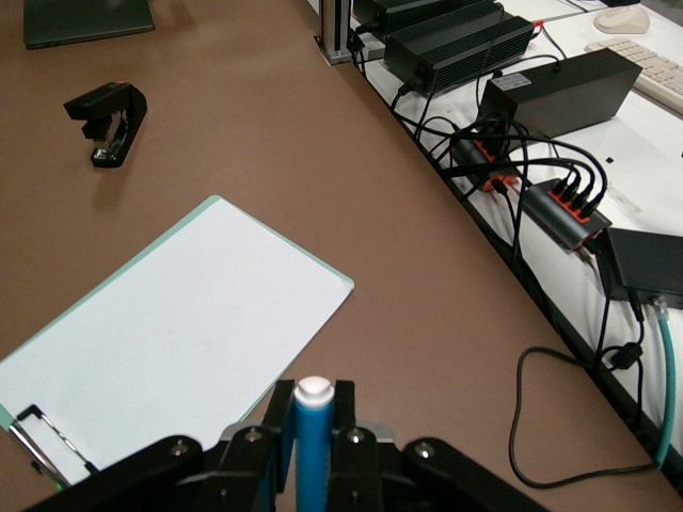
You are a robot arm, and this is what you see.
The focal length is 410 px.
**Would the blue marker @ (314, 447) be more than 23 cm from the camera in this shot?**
nope

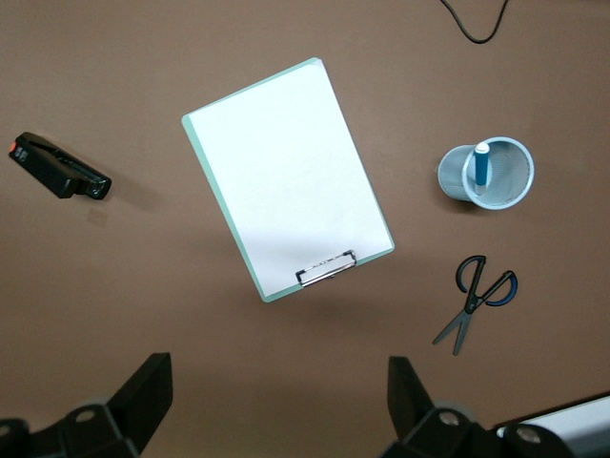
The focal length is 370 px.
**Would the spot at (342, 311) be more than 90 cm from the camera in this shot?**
nope

